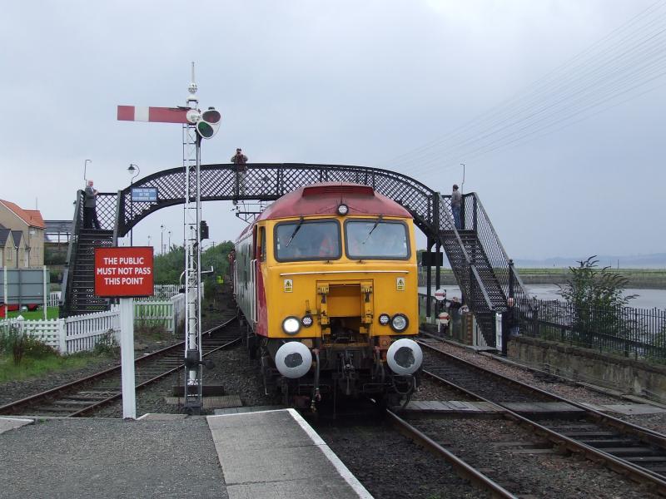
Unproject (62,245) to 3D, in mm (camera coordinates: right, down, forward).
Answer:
(-28231, -390, 70125)

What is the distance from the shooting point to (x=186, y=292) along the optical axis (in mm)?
10484

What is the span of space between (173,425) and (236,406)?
9.29ft

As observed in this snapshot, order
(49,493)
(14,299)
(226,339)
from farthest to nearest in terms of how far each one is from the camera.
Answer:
(226,339) > (14,299) > (49,493)

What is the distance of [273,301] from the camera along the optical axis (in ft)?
29.8

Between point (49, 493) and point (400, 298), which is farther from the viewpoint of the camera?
point (400, 298)

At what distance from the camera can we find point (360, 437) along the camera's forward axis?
884cm

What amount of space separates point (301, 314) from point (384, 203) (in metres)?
2.17

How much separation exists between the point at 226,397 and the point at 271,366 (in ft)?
7.93

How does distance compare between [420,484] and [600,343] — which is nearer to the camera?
[420,484]

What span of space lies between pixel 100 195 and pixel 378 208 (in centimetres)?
1549

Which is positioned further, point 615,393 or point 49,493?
point 615,393

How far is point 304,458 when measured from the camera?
6180 mm

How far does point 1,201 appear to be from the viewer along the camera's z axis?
2505 inches

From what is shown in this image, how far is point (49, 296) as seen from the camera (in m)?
31.8

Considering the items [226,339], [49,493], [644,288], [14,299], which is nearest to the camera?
[49,493]

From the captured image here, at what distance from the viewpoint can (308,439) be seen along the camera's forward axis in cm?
688

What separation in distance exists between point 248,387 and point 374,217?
464 centimetres

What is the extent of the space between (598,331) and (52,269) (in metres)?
50.8

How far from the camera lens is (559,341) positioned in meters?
15.4

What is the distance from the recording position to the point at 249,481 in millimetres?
5570

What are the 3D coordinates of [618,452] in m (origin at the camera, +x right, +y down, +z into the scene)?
(3.36, 2.39, 7.92)

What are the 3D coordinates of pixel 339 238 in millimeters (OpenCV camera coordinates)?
(88, -158, 9492)
